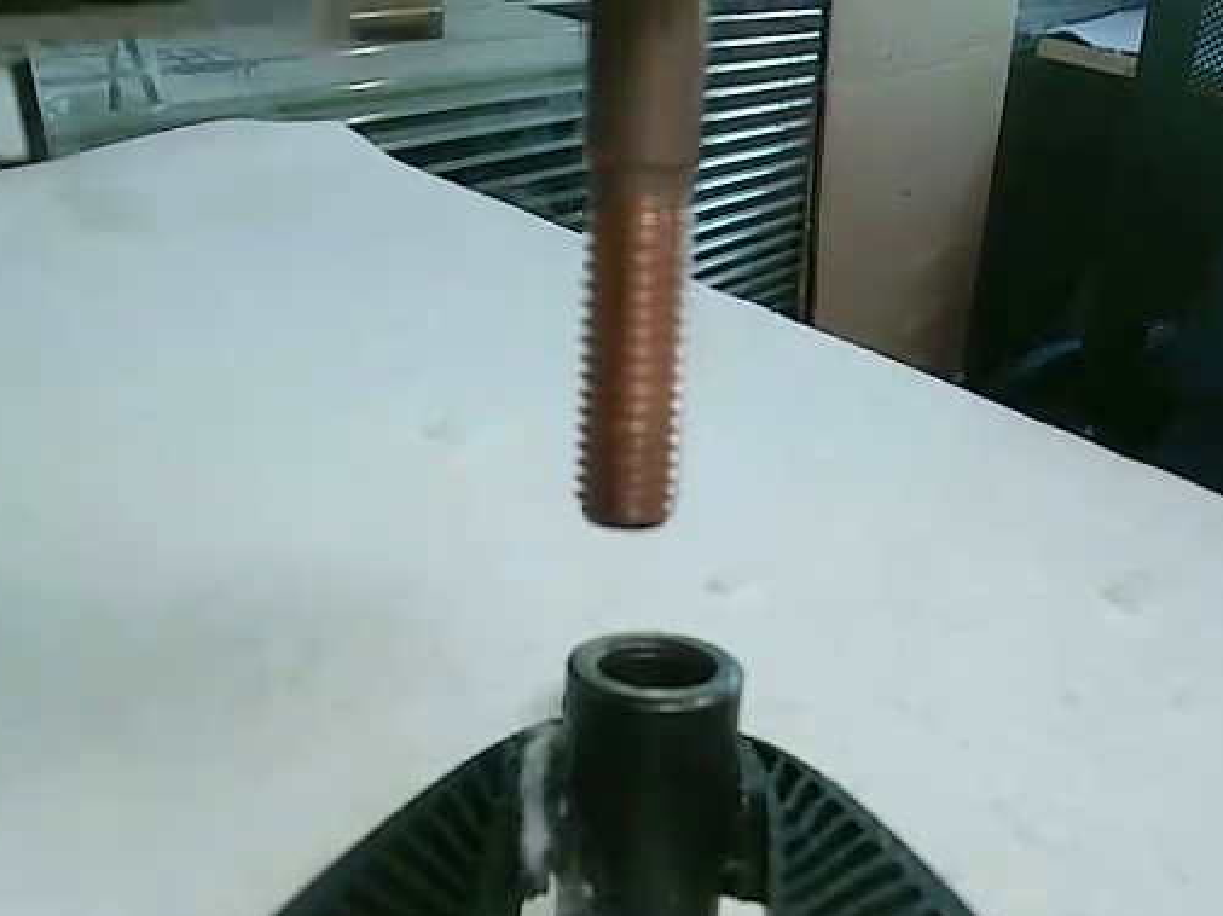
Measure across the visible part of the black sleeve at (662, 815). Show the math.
True span ≈ 2.3 cm
Edge pixels: (547, 798), (740, 828)
Apparent span = sqrt((740 - 547)^2 + (828 - 798)^2) = 195 px
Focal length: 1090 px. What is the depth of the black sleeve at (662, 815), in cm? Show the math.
Distance = focal length * true span / apparent span = 1090 * 2.3 / 195 = 12.9 cm
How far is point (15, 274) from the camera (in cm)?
47.3
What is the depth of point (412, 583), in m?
0.334
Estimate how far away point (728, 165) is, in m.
1.090
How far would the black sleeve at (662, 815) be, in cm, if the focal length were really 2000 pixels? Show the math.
Distance = focal length * true span / apparent span = 2000 * 2.3 / 195 = 23.6 cm
